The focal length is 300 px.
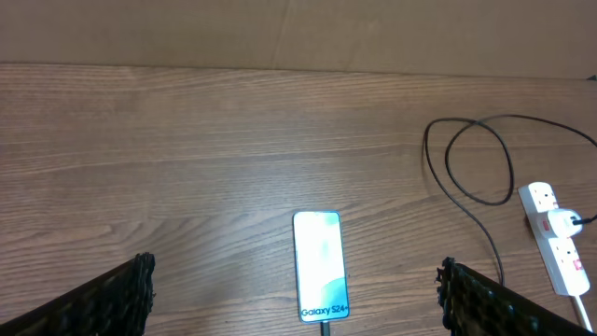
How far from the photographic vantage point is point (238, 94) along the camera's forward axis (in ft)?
1.705

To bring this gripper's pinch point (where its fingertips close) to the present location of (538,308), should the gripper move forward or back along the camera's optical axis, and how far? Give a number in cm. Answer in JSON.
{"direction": "back", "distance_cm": 3.0}

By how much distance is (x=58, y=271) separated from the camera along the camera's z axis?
384 millimetres

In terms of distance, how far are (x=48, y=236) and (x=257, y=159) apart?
0.299 m

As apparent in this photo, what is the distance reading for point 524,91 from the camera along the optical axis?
697mm

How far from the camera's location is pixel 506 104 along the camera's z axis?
66.9 cm

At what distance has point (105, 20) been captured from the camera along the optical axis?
40.4 cm

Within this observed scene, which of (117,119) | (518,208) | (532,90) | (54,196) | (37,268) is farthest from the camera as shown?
(532,90)

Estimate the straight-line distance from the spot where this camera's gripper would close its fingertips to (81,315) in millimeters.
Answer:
55

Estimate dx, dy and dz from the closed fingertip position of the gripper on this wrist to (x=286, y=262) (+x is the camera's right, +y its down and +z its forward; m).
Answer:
(-0.018, 0.107, 0.359)

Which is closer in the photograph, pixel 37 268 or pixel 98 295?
pixel 98 295

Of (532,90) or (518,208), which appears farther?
(532,90)

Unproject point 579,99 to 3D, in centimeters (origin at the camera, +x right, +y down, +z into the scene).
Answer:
(68.6, -16.9, 73.5)

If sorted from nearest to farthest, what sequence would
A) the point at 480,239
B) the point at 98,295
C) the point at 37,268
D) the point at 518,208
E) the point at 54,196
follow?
the point at 98,295, the point at 37,268, the point at 54,196, the point at 480,239, the point at 518,208

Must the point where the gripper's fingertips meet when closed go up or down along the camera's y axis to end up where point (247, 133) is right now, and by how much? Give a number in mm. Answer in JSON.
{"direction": "up", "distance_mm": 92}

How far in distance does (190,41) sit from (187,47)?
0.045 ft

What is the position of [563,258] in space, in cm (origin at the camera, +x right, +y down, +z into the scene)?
(48.4, 16.4, 54.9)

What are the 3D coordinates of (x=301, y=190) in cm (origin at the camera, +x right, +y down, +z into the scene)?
(0.4, 3.6, 49.5)

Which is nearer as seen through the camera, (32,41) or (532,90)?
(32,41)

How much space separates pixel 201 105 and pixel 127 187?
168 millimetres

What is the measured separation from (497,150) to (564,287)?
0.272 meters

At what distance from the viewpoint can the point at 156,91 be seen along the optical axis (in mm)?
487

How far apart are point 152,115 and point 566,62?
0.866 metres

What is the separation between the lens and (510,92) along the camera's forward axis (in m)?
0.683

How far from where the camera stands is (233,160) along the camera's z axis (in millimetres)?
483

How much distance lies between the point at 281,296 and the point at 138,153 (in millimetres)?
298

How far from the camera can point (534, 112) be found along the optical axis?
683 millimetres
